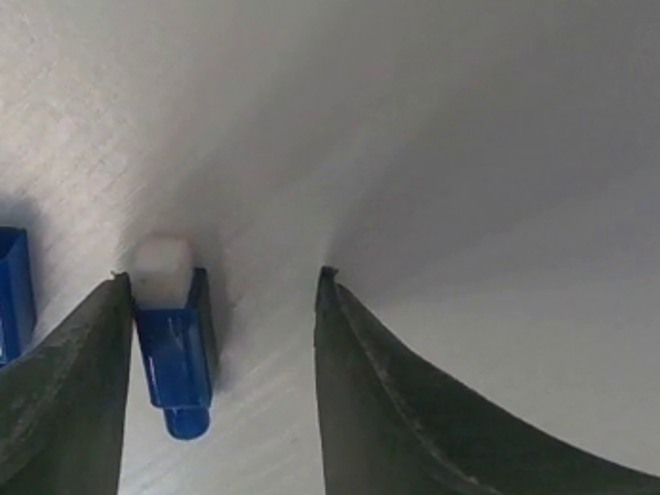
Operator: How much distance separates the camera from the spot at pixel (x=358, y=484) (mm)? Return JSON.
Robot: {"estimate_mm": 98}
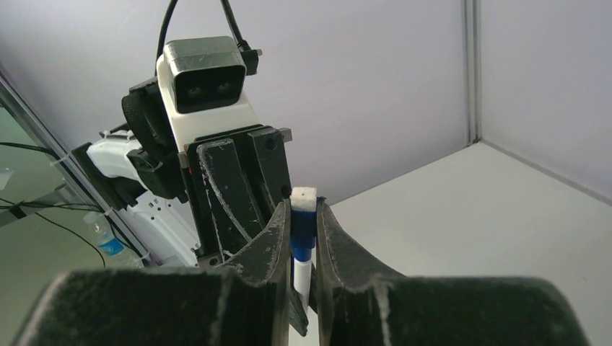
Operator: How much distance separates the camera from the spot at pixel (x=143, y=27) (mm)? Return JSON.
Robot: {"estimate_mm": 615}
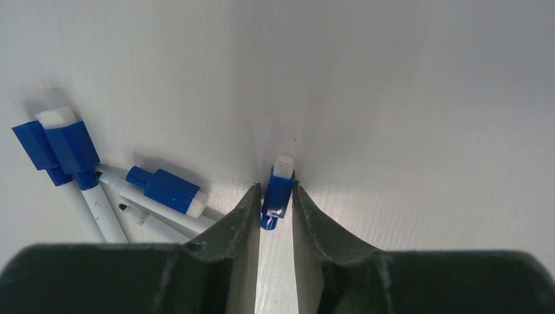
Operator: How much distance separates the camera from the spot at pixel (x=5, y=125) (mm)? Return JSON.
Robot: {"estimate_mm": 143}
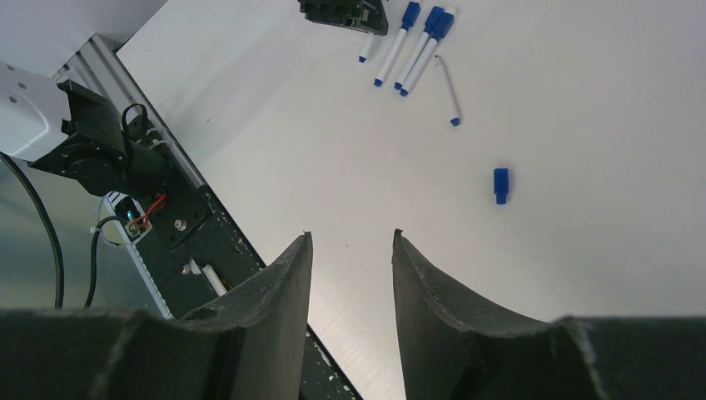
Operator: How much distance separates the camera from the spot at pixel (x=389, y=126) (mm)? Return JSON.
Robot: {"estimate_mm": 393}
